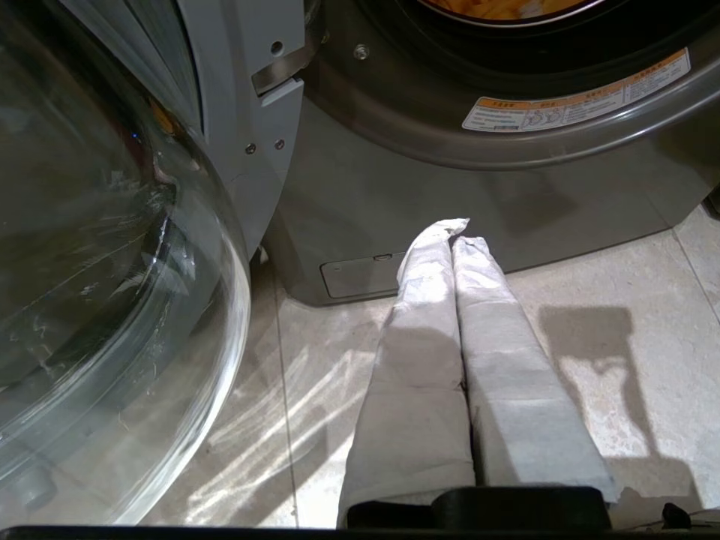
Input: Distance, the floor at 676,360 to the surface at 670,346, in cm?
Output: I'd say 2.2 cm.
Input: Give me the depth of the surface at 294,447. In cm, please.
Output: Close to 66.9 cm.
Input: Tell me which of the surface at 544,164 and the floor at 676,360 is more distant from the lens.
Output: The floor at 676,360.
Input: Guess how far the surface at 517,126 is from the lens. In cm, please.
Output: Its depth is about 49.3 cm.
Input: please estimate depth for the surface at 670,346
In cm, please.
Output: It's about 68.3 cm away.
Input: The surface at 611,158 is how far from the camera, in cm?
Output: About 53.5 cm from the camera.
